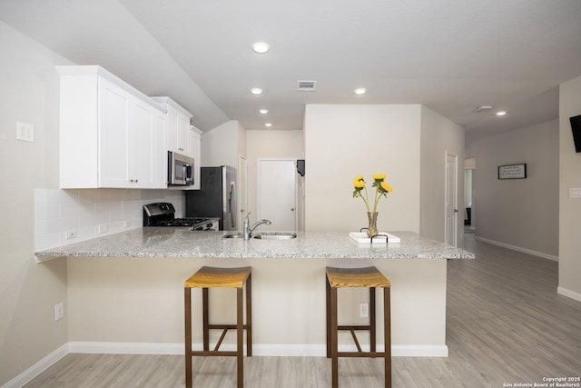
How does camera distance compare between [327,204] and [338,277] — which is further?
[327,204]

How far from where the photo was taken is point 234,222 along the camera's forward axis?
15.7 ft

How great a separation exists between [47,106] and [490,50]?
139 inches

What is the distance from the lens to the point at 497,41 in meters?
2.36

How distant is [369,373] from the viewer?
2.07 meters

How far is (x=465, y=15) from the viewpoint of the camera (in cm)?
202

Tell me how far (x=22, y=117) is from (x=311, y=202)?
305 centimetres

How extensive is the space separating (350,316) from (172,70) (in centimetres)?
275

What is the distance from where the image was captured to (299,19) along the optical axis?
2068 millimetres

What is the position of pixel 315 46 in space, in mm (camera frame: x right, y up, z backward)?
(210, 1235, -2453)

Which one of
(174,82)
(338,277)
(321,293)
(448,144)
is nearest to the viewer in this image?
(338,277)

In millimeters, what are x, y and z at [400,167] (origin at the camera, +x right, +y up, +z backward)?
(1537, 367, -4070)

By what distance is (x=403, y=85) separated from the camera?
3.34 meters

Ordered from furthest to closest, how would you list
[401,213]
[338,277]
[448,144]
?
[448,144], [401,213], [338,277]

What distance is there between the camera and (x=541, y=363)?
2170 millimetres

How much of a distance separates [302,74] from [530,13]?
1832mm

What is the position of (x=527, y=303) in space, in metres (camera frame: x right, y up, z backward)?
(2.68, -1.23, -3.30)

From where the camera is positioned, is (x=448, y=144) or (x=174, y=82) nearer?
(x=174, y=82)

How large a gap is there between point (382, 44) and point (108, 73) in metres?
2.15

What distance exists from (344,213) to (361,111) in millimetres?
1436

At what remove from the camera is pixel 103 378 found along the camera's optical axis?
2.02 m

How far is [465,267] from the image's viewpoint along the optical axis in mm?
4766

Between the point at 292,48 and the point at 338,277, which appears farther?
the point at 292,48
